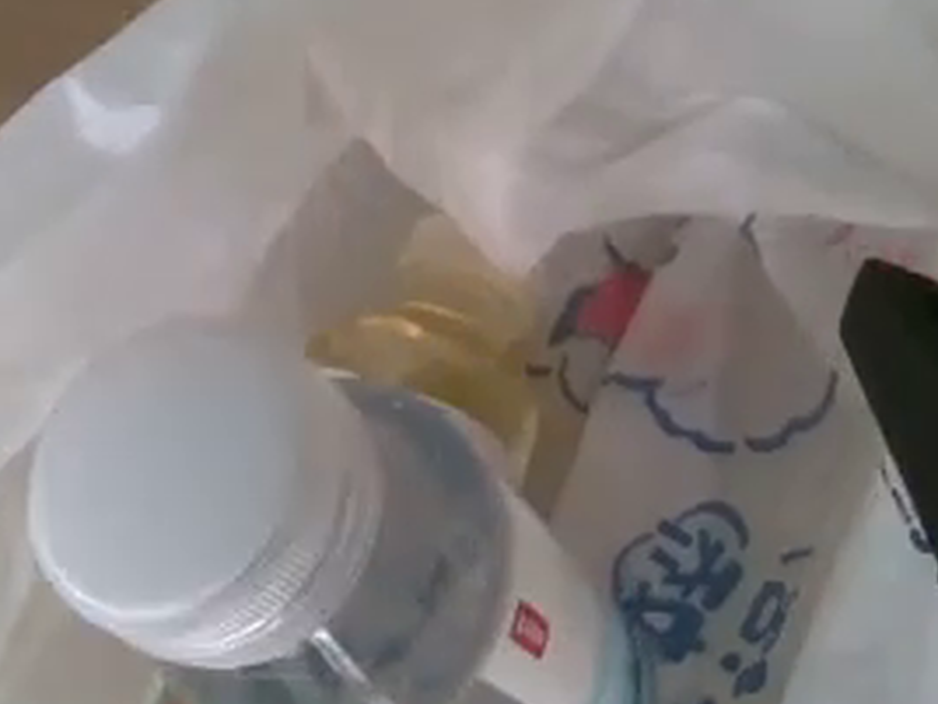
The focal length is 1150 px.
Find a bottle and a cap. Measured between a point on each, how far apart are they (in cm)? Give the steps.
Bottle: pixel (285, 527), depth ~ 12.9 cm
Cap: pixel (208, 471), depth ~ 13.3 cm
Difference in the image plane ~ 1.1 cm
Depth difference = 13.3 - 12.9 = 0.4 cm
Total distance = sqrt(difference in the image plane**2 + depth difference**2) = sqrt(1.1**2 + 0.4**2) = 1.2 cm
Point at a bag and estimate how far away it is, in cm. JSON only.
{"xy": [691, 19], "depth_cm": 26.3}
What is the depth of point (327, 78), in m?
0.225
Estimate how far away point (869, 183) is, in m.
0.250
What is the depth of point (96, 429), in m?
0.141
